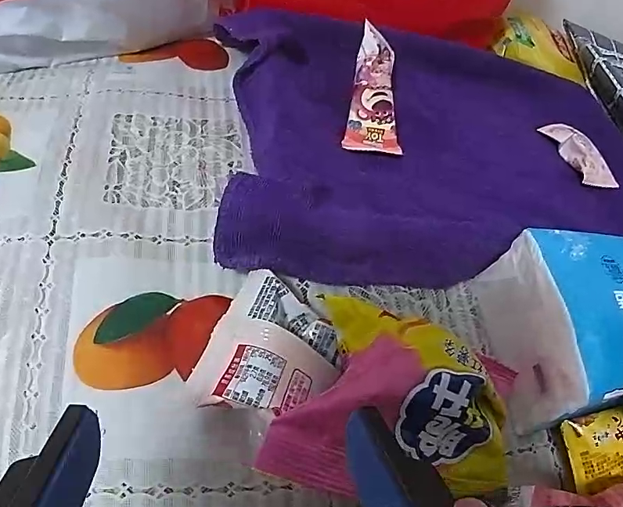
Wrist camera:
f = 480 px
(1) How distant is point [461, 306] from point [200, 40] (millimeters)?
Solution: 273
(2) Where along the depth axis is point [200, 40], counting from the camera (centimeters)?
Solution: 34.7
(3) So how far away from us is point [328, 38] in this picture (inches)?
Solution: 13.3
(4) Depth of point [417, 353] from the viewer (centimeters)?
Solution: 14.8
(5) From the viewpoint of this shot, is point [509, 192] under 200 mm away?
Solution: no
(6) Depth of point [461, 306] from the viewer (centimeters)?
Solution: 24.8
